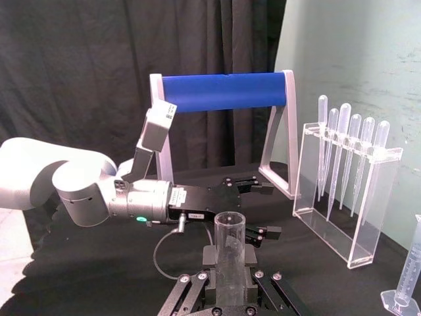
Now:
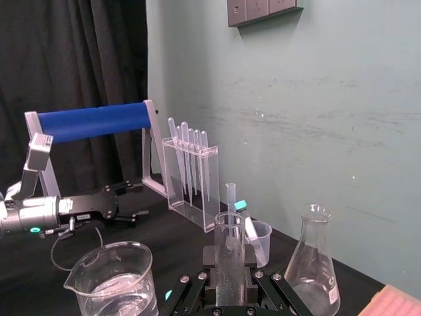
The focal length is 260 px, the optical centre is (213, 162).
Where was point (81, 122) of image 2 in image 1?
[207, 91]
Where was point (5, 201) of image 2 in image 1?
[115, 180]
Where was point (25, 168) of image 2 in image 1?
[138, 146]
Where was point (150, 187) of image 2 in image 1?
[270, 181]
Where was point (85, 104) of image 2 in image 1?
[209, 71]
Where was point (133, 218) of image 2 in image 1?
[260, 234]
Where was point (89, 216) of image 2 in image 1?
[202, 216]
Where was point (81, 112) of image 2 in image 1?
[208, 79]
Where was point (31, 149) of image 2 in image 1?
[148, 122]
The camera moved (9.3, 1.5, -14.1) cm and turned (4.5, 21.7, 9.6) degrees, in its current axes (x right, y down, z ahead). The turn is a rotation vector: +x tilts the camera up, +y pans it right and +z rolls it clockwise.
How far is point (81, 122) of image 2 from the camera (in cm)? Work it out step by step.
Same point in image 1: (207, 91)
Lens distortion: small
Without the rotation = (207, 91) rotated by (-4.5, -21.7, -9.6) degrees = (93, 118)
Disparity in x = 93 - 81 = 12 px
Pixels from centre = 93 - 213 = -120 px
Depth = (focal length · move right - pixels from centre · move ahead) / disparity = (260 · 9.3 - (-120) · (-14.1)) / 12 = (2418 - 1692) / 12 = 726 / 12 = 60.5 cm
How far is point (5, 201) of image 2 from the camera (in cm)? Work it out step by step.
Same point in image 1: (115, 180)
Lens distortion: small
Without the rotation = (115, 180) rotated by (-4.5, -21.7, -9.6) degrees = (-18, 239)
Disparity in y = 239 - 201 = 38 px
Pixels from centre = 239 - 162 = 77 px
Depth = (focal length · move down - pixels from centre · move ahead) / disparity = (260 · 1.5 - 77 · (-14.1)) / 38 = (390 - (-1085.7)) / 38 = 1475.7 / 38 = 38.8 cm
